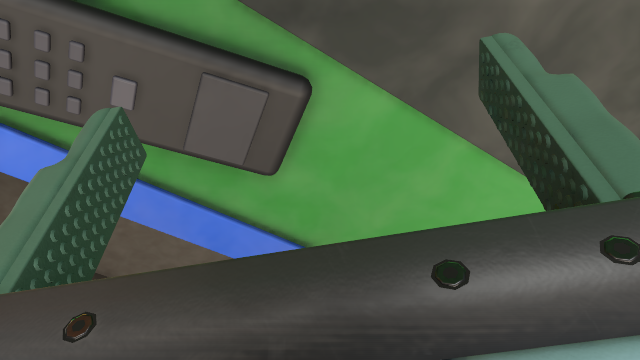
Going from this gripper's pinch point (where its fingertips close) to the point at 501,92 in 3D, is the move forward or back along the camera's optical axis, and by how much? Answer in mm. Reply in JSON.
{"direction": "back", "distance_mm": 24}

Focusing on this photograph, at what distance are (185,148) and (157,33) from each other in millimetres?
64

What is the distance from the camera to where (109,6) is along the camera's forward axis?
0.748 feet

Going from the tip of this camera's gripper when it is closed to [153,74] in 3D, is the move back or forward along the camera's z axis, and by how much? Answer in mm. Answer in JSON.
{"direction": "forward", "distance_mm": 85}

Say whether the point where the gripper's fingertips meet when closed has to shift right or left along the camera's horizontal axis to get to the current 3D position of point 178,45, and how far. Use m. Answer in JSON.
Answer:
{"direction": "left", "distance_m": 0.062}

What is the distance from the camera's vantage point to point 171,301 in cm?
6.5

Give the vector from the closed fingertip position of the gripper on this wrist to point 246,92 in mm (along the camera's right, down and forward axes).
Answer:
(-31, -19, 90)

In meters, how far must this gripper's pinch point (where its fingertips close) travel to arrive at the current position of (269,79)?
0.096

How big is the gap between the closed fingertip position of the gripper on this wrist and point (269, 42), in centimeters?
10.5

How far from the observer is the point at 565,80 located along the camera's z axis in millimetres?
111

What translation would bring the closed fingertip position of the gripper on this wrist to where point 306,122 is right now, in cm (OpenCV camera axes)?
(-0.2, -0.8, 12.6)

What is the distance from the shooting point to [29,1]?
0.211 metres

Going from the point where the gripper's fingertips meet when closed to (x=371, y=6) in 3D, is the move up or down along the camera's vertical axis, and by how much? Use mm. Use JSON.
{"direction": "up", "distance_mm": 58}

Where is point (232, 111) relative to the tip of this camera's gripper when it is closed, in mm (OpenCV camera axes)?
(-40, -11, 97)

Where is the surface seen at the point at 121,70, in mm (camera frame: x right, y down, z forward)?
(-98, -54, 233)

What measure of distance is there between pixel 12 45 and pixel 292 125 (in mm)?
139

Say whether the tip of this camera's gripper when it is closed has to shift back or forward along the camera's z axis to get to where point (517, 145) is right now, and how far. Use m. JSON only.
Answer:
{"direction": "back", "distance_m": 0.030}

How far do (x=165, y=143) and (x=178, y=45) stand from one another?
6.0cm

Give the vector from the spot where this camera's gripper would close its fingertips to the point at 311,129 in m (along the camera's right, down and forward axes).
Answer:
(0.001, -0.005, 0.130)

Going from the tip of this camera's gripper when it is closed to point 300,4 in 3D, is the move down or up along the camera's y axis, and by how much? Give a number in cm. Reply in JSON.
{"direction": "up", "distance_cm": 5.9}
